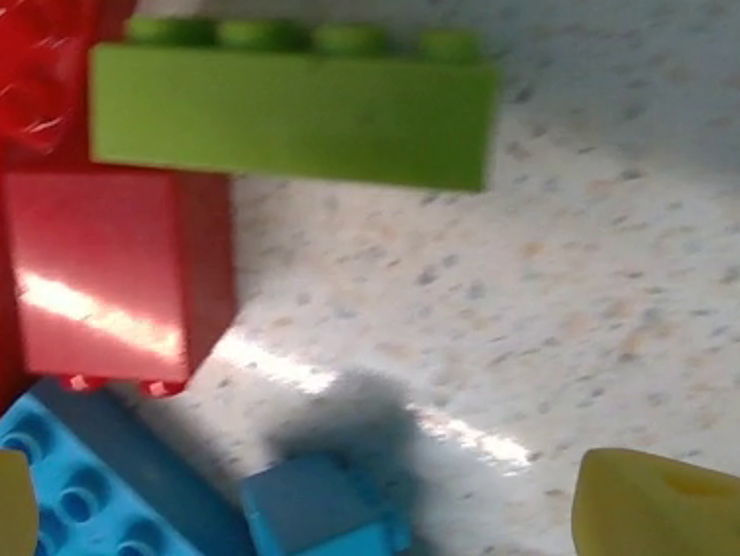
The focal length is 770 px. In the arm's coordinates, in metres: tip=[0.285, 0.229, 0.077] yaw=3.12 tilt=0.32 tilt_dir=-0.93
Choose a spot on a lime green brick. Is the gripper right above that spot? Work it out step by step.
Lime green brick: at (291, 112)
Where the gripper would land: (367, 305)
Gap right in the picture ≈ -0.008 m
Gap up in the picture ≈ 0.042 m
Picture right, in the arm's axes = (cos(yaw), sin(yaw)) = (cos(3.12), sin(3.12)) = (-1.000, 0.022)
Picture up, in the arm's axes = (-sin(yaw), cos(yaw)) = (-0.022, -1.000)
Move = gap right · picture right + gap up · picture up = -0.008 · (-1.000, 0.022) + 0.042 · (-0.022, -1.000) = (0.007, -0.042) m
Target = tip + move = (0.285, 0.229) + (0.007, -0.042) = (0.292, 0.187) m
Distance to move = √(0.007² + (-0.042)²) = 0.043 m
Lined up (within 0.02 m)? 0.043 ≥ 0.02, so no
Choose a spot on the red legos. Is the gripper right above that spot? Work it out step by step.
Red legos: at (116, 274)
Where the gripper would land: (367, 305)
Gap right in the picture ≈ -0.039 m
Gap up in the picture ≈ 0.014 m
Picture right, in the arm's axes = (cos(yaw), sin(yaw)) = (cos(3.12), sin(3.12)) = (-1.000, 0.022)
Picture up, in the arm's axes = (-sin(yaw), cos(yaw)) = (-0.022, -1.000)
Move = gap right · picture right + gap up · picture up = -0.039 · (-1.000, 0.022) + 0.014 · (-0.022, -1.000) = (0.039, -0.015) m
Target = tip + move = (0.285, 0.229) + (0.039, -0.015) = (0.324, 0.214) m
Distance to move = √(0.039² + (-0.015)²) = 0.042 m
Lined up (within 0.02 m)? 0.042 ≥ 0.02, so no
